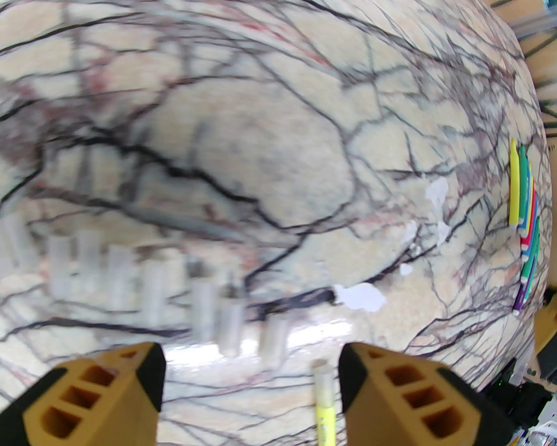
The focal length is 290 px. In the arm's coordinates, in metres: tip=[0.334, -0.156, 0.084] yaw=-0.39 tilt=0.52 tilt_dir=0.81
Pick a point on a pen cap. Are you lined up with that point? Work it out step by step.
Pen cap: at (323, 372)
Spot straight below the gripper: (211, 292)
Offset right in the image ≈ 0.079 m
Offset up in the image ≈ -0.069 m
Image right, in the arm's axes = (cos(yaw), sin(yaw)) = (cos(-0.39), sin(-0.39)) = (0.925, -0.380)
Image up, in the arm's axes = (-sin(yaw), cos(yaw)) = (0.380, 0.925)
Move = offset right × image right + offset up × image up = 0.079 × (0.925, -0.380) + (-0.069) × (0.380, 0.925) = (0.047, -0.094) m
Goal = tip + move = (0.334, -0.156) + (0.047, -0.094) = (0.381, -0.250) m
Distance to move = √(0.047² + (-0.094)²) = 0.105 m
Lined up (within 0.02 m)? 0.105 ≥ 0.02, so no
